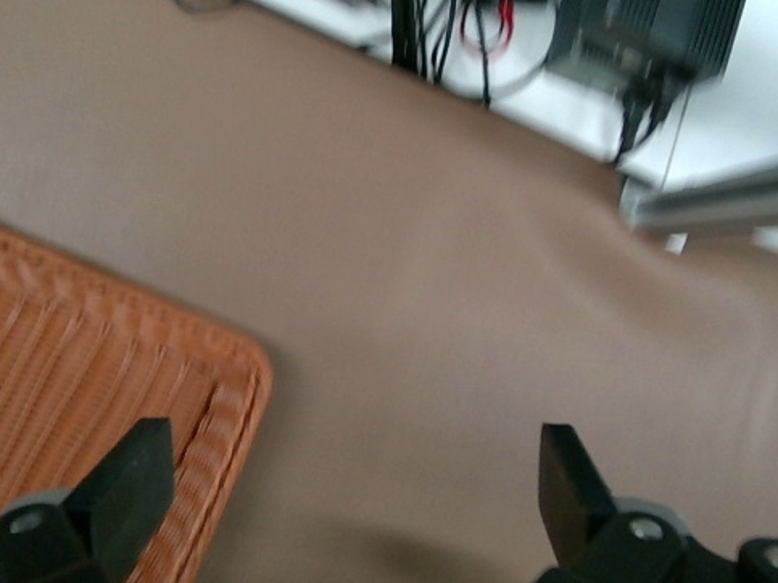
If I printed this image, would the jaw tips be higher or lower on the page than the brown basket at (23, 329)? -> lower
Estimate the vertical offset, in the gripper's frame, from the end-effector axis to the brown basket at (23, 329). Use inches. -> 1.7 in down
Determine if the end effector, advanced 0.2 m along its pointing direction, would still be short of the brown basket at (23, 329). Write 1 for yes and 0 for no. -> 1
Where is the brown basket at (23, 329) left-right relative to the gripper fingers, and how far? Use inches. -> 10.5 in to the left
